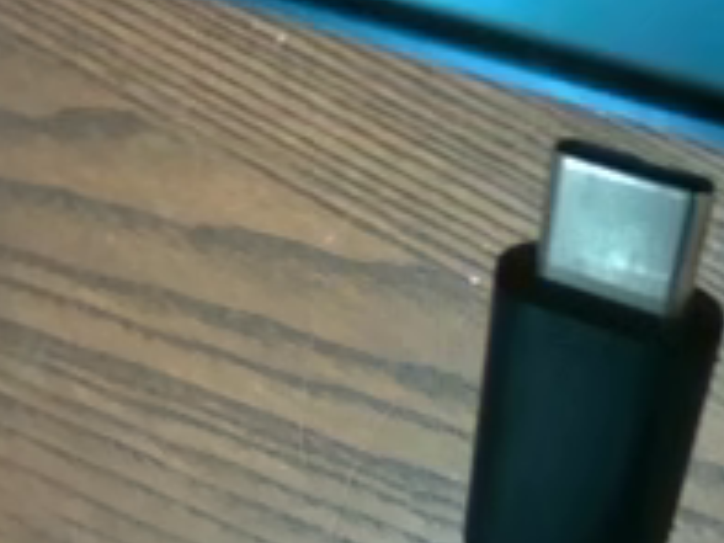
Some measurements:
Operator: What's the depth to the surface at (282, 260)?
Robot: approximately 262 mm
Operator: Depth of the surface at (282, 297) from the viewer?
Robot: approximately 262 mm
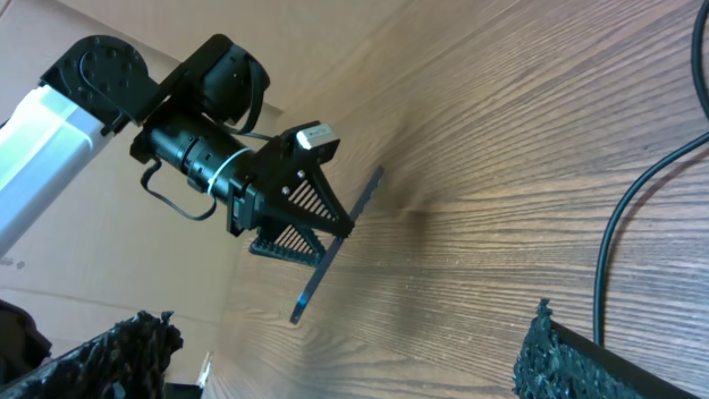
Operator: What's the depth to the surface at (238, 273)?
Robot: approximately 941 mm
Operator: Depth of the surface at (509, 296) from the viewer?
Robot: approximately 297 mm
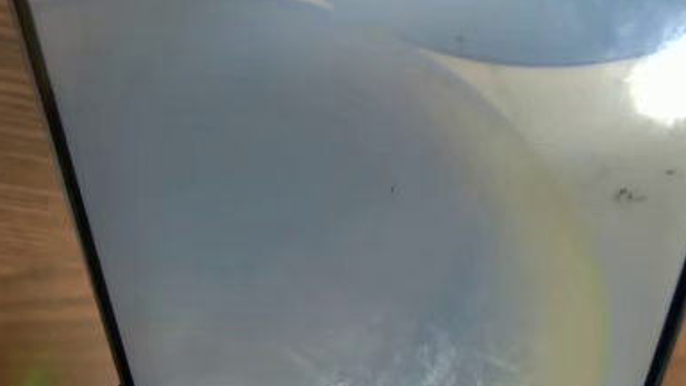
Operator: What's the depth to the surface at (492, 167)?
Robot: approximately 64 mm
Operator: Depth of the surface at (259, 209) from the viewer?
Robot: approximately 70 mm
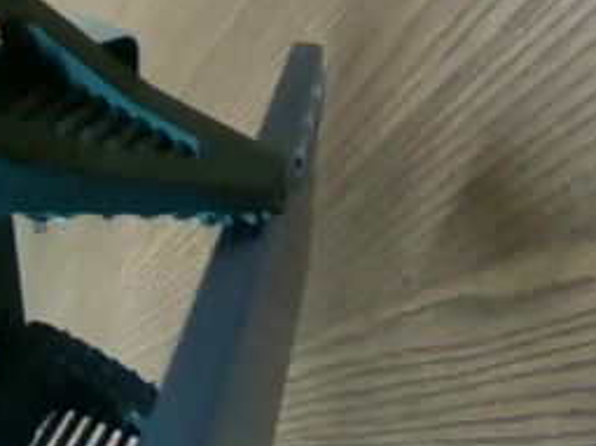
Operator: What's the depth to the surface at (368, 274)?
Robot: approximately 304 mm
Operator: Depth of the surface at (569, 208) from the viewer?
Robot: approximately 224 mm
